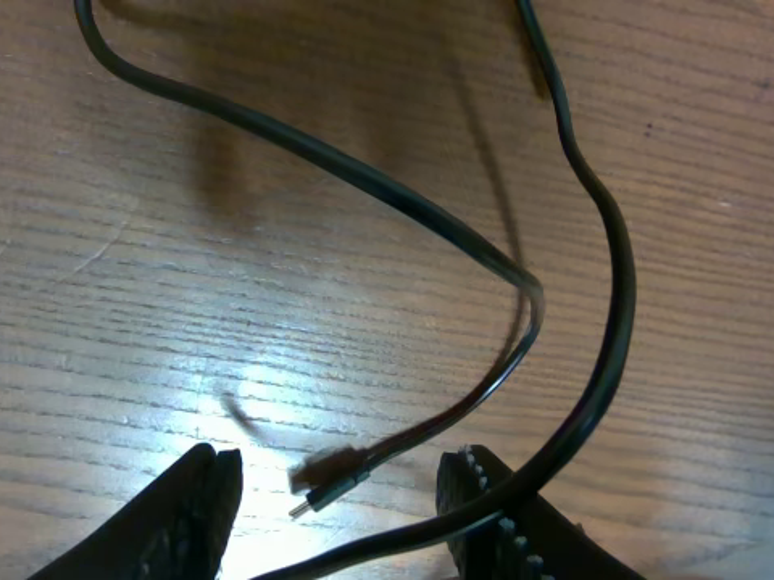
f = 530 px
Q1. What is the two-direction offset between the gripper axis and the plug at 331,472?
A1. left by 2mm / down by 55mm

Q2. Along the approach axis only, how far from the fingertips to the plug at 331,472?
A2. 56mm

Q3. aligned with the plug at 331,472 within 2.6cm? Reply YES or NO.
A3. NO

